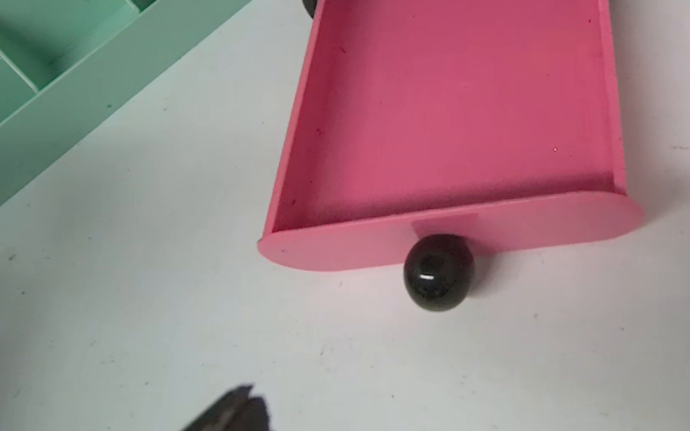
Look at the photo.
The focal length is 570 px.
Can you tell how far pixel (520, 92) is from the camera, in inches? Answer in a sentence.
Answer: The distance from the camera to pixel (520, 92) is 11 inches.
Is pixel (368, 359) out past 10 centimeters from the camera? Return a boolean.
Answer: True
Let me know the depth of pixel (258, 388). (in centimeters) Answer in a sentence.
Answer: From where the picture was taken, pixel (258, 388) is about 32 centimeters away.
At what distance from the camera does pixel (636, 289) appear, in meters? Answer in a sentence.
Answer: The estimated depth of pixel (636, 289) from the camera is 0.23 meters.
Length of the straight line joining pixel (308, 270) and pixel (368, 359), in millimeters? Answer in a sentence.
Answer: In the real scene, pixel (308, 270) and pixel (368, 359) are separated by 54 millimeters, point to point.
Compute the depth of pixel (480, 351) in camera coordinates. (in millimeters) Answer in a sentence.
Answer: Pixel (480, 351) has a depth from the camera of 258 millimeters.
